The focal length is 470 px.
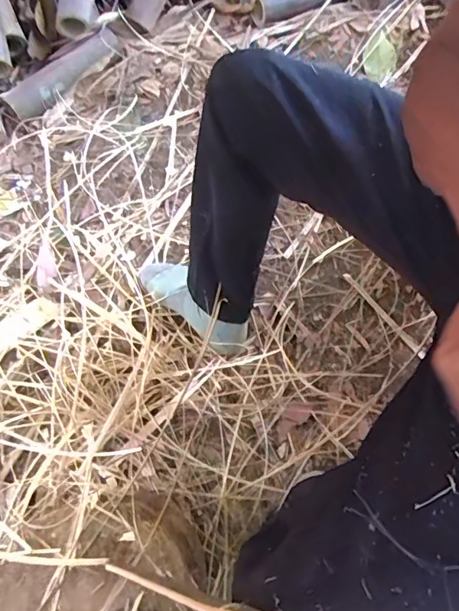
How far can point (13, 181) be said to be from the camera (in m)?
1.035

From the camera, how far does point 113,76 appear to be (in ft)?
3.729

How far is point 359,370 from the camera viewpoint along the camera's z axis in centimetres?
86.4

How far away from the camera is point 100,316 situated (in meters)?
0.870

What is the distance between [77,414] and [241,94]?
1.785 ft

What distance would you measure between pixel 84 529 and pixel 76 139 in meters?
0.838

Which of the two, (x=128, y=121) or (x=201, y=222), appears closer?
(x=201, y=222)

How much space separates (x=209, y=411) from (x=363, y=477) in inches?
18.27

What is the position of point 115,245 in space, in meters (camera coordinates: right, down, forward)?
(-0.234, -0.125, 0.953)

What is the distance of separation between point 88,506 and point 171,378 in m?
0.276

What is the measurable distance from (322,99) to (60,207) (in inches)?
26.70

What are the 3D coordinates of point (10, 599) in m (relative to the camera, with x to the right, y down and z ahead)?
(-0.255, 0.341, 0.554)

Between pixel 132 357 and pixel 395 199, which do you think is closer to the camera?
pixel 395 199

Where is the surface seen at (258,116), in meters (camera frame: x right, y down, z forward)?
(0.034, -0.216, 0.529)

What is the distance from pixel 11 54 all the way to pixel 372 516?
1276 millimetres

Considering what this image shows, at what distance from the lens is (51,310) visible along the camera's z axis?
86.4 centimetres

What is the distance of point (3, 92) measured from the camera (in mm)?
1085

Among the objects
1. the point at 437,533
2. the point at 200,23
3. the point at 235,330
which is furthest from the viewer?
the point at 200,23

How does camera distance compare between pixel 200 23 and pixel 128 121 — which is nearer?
pixel 128 121

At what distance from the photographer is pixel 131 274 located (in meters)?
0.928

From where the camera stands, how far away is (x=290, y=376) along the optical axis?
837 millimetres

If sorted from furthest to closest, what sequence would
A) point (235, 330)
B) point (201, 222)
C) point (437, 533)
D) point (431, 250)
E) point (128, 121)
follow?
point (128, 121) → point (235, 330) → point (201, 222) → point (431, 250) → point (437, 533)

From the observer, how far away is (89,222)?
97.5cm
